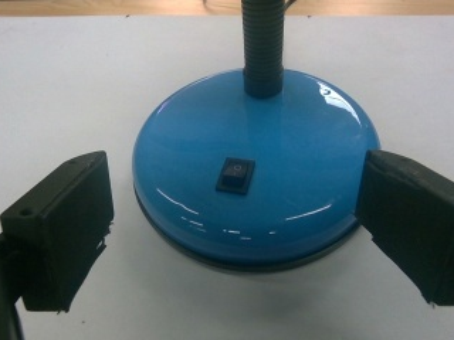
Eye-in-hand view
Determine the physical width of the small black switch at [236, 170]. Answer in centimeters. About 1.4 centimeters
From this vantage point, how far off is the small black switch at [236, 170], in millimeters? About 152 millimeters
